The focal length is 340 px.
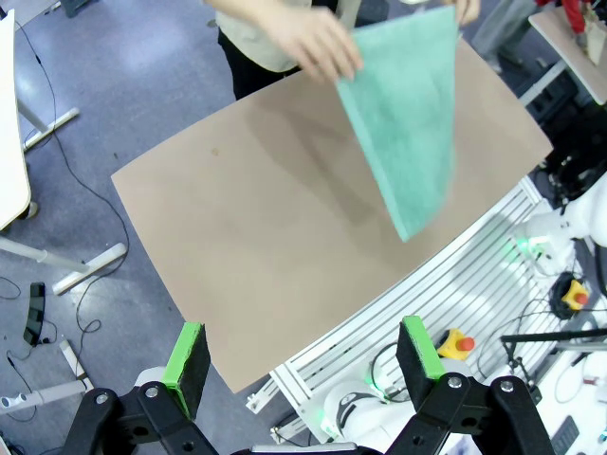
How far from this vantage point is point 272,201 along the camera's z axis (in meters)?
0.79

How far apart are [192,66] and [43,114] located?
3.628 ft

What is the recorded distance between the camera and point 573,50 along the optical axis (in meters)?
1.26

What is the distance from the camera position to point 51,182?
5.444 ft

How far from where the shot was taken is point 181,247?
0.74 meters

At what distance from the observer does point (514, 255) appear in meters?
0.95

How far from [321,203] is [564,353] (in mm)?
927

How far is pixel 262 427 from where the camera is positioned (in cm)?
146.8

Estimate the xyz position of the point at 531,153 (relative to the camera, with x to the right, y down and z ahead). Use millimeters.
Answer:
(721, -254, 894)

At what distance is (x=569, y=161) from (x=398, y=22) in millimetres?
1935

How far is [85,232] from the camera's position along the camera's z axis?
5.292 feet

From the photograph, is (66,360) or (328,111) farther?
(66,360)

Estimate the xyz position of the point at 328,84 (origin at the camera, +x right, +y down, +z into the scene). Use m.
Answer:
(0.072, -0.407, 0.881)

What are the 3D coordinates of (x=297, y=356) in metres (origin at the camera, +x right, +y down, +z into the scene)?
(-0.012, 0.313, 0.839)

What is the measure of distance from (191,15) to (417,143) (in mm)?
2240

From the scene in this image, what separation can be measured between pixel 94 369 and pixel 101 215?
0.82 metres

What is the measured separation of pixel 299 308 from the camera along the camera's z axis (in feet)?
2.40

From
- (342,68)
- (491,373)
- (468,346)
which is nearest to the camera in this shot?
(342,68)

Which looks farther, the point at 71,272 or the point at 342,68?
the point at 71,272

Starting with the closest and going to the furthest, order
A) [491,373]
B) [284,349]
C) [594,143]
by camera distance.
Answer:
1. [284,349]
2. [491,373]
3. [594,143]

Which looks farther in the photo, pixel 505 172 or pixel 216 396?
pixel 216 396

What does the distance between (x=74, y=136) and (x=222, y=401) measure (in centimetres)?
175.5

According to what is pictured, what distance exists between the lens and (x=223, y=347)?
27.44 inches
